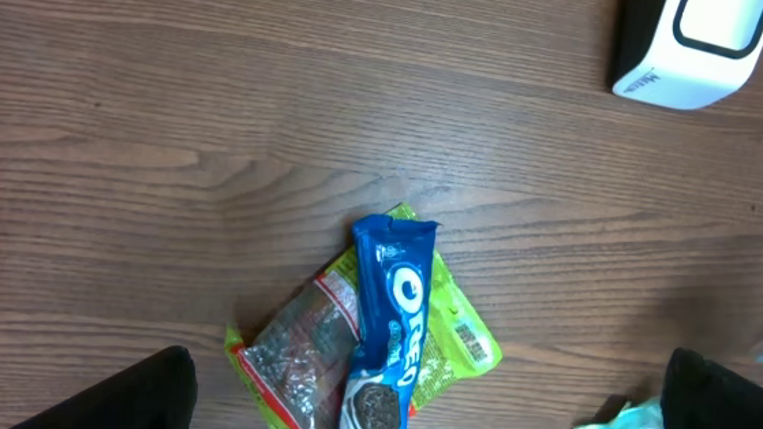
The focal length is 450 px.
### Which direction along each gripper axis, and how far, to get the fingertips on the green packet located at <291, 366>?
Using the gripper's own axes, the move from the fingertips to the green packet located at <291, 366> is 0.087 m left, 0.146 m down and 0.148 m forward.

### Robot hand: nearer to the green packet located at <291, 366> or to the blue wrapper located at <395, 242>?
It would be the blue wrapper.

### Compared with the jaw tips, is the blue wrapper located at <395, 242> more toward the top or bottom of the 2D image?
The blue wrapper located at <395, 242> is nearer the top of the 2D image than the jaw tips.

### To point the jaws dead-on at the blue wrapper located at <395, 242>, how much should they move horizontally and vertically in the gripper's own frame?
It's 0.017 m left and 0.069 m down in the gripper's frame.

